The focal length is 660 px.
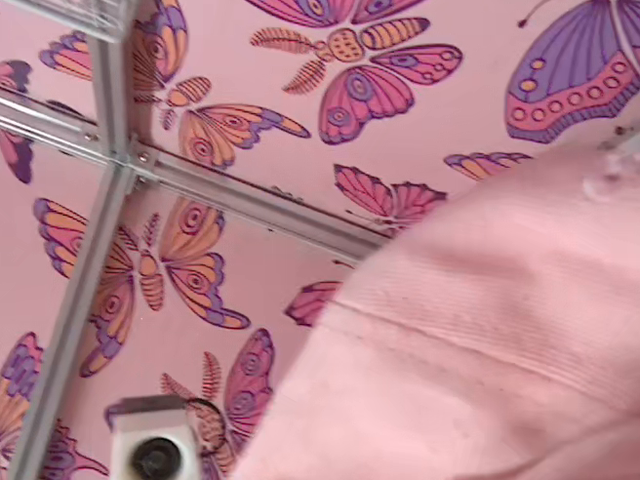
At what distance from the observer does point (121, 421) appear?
0.26 metres

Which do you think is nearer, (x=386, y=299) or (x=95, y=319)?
(x=386, y=299)

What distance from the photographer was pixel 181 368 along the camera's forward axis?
30.40 inches

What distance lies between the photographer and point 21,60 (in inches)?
28.15

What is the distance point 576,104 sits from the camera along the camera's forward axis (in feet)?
1.75

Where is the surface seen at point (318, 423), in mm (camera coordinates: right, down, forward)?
(0, 37, 137)

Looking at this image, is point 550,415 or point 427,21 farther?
point 427,21

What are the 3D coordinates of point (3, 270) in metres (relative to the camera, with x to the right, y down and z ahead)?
(-0.362, 0.036, 0.751)

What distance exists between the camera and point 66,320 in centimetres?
73.2

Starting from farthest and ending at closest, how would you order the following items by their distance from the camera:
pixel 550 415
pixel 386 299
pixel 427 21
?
pixel 427 21 > pixel 386 299 > pixel 550 415

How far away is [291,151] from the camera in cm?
72.8

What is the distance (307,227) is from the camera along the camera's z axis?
835 millimetres

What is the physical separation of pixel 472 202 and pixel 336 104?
1.680ft

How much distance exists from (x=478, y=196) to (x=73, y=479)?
0.71 metres

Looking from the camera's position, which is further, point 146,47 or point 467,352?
point 146,47

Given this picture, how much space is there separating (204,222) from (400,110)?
0.32 metres

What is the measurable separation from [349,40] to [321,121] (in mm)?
120

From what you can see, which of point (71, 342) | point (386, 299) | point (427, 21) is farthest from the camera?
point (71, 342)

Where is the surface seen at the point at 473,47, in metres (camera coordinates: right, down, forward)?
(0.112, -0.127, 0.514)

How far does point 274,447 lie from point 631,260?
8.1cm

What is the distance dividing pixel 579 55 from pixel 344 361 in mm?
419

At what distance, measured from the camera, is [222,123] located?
0.72 meters

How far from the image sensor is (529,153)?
0.61m
